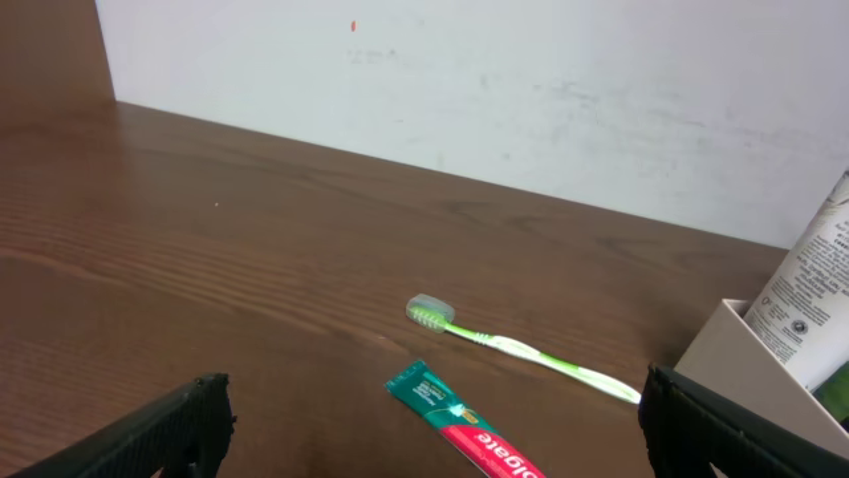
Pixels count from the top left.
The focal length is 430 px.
the toothpaste seen at (417, 387) separation from fingertips - 206 mm
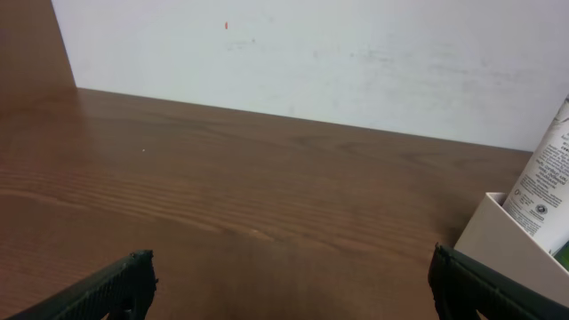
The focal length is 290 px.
the white tube separation from fingertips - 251 mm
